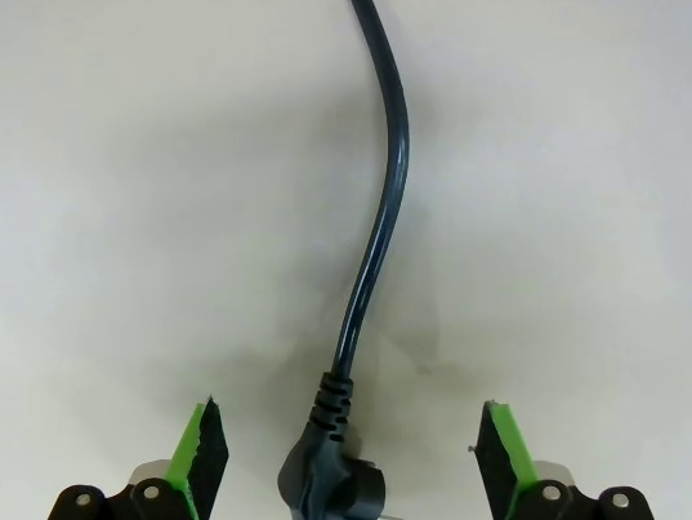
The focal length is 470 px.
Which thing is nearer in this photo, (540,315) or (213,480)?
(213,480)

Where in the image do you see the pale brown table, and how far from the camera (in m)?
(74,222), 0.165 m

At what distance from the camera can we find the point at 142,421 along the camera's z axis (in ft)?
0.614

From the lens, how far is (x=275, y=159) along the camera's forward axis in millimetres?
155

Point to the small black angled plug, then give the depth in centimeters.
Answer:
(327,485), 15.7 centimeters

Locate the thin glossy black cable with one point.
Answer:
(384, 222)

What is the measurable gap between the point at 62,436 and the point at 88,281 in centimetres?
9.2

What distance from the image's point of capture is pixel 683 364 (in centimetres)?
16.5

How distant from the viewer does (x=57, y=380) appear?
185 mm

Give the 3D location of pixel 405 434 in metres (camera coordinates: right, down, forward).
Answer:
(0.025, 0.071, 0.180)

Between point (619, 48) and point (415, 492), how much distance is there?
19.9cm

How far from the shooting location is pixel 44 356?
7.19 inches

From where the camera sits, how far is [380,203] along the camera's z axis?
0.504 feet

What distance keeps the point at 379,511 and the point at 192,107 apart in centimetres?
16.3

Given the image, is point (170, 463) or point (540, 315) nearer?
point (170, 463)

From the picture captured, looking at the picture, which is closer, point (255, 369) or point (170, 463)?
point (170, 463)

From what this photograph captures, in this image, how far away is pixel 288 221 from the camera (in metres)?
0.160

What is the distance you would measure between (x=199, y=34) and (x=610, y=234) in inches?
6.46

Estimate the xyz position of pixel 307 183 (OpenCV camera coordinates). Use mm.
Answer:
(-13, -26, 157)

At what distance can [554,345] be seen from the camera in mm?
166
